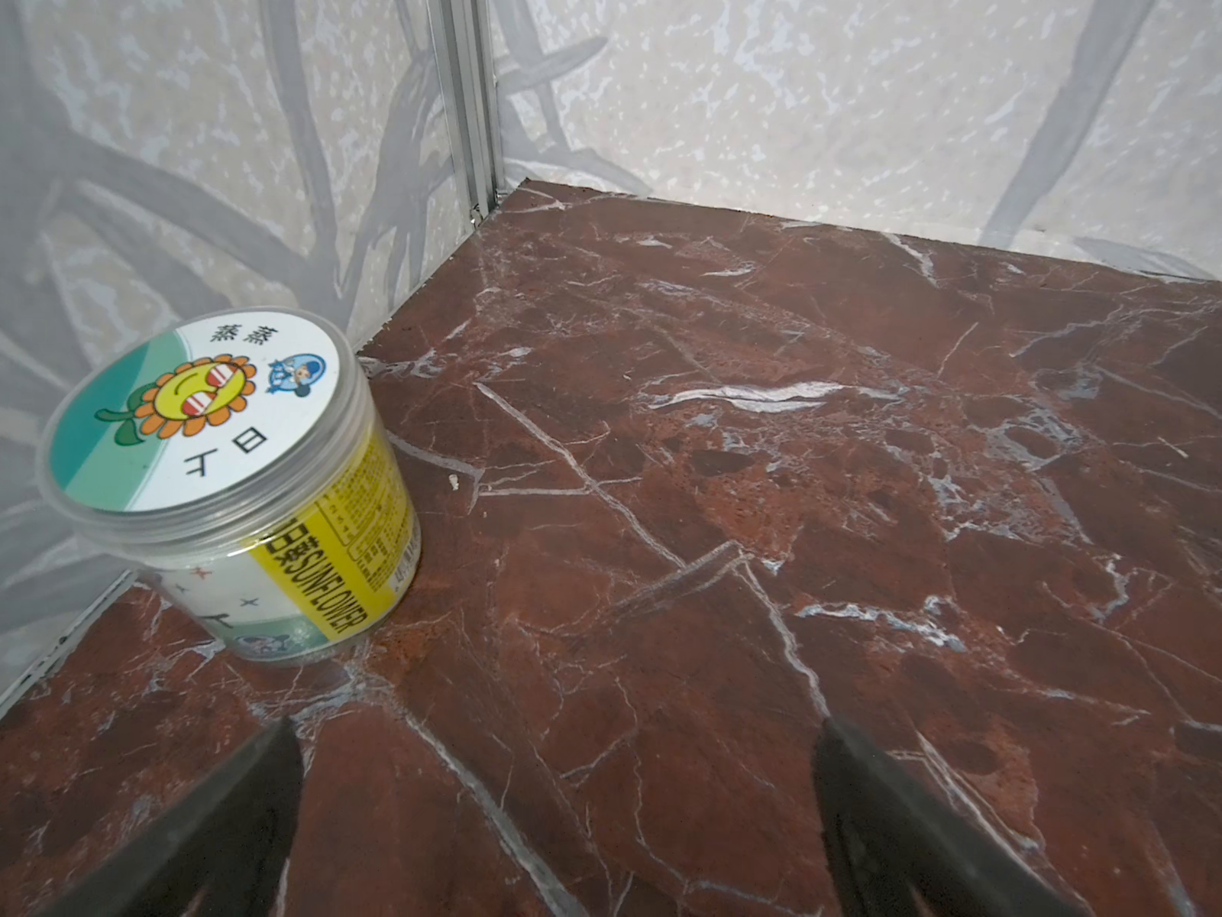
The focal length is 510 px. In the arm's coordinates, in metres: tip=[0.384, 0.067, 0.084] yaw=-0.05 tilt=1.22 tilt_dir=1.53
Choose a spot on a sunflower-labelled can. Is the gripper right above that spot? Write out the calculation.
Sunflower-labelled can: at (224, 490)
Spot straight below the gripper: (564, 830)
Error right in the image ≈ -0.080 m
Error up in the image ≈ 0.051 m
Image right, in the arm's axes = (cos(yaw), sin(yaw)) = (cos(-0.05), sin(-0.05)) = (0.999, -0.050)
Image up, in the arm's axes = (-sin(yaw), cos(yaw)) = (0.050, 0.999)
Move = error right · image right + error up · image up = -0.080 · (0.999, -0.050) + 0.051 · (0.050, 0.999) = (-0.077, 0.055) m
Target = tip + move = (0.384, 0.067) + (-0.077, 0.055) = (0.307, 0.122) m
Length of the move = √((-0.077)² + 0.055²) = 0.095 m
Lined up (within 0.02 m)? 0.095 ≥ 0.02, so no
